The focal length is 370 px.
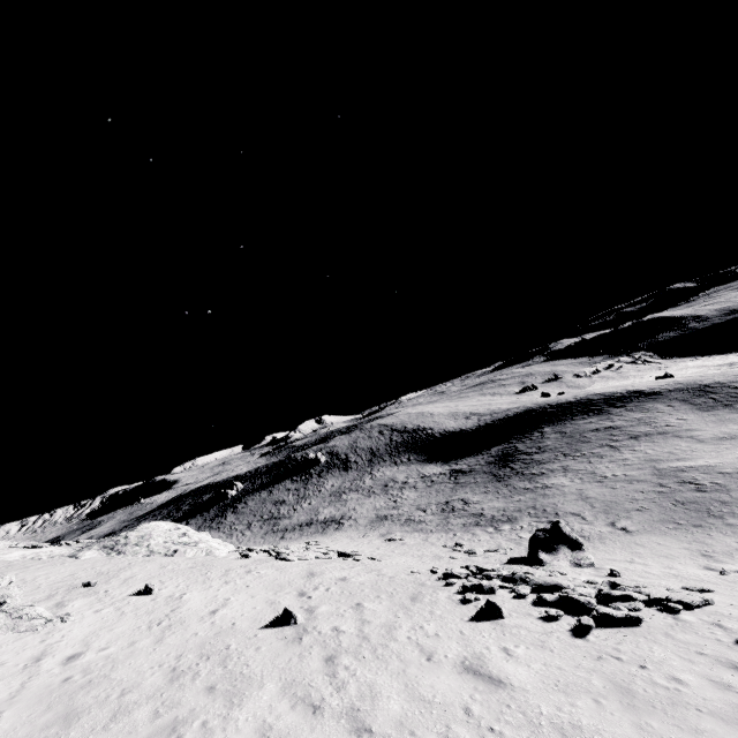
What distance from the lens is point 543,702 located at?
24.8ft

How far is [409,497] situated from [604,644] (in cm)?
5017

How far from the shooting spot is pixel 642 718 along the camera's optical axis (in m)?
6.90

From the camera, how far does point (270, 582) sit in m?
17.0

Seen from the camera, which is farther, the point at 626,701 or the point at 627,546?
the point at 627,546

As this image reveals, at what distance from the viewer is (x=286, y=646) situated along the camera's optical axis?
34.9ft

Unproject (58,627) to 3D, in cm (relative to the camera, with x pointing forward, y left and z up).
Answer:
(1273, 1072, -893)

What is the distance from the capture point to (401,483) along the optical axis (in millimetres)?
68312

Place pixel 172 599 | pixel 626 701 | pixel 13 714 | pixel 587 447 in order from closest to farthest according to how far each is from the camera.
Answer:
pixel 626 701 → pixel 13 714 → pixel 172 599 → pixel 587 447

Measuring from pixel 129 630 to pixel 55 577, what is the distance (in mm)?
10493

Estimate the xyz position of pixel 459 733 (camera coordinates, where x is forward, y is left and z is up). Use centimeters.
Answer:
(696, -171, -689)

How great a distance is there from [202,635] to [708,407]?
212 feet

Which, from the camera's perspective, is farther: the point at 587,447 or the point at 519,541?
the point at 587,447

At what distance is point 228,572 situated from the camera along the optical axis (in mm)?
19234

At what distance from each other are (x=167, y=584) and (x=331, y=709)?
13140mm

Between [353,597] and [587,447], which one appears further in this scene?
[587,447]

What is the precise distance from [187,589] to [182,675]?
7.81 m

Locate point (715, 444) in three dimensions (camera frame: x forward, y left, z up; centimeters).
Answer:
(3722, -3495, -762)

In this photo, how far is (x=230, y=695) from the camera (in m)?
8.59

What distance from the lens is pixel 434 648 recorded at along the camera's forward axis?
10.1 metres

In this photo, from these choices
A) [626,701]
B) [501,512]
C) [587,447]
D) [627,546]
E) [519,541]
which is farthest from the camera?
[587,447]

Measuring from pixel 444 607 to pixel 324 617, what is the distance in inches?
165

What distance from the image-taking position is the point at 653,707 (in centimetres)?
719
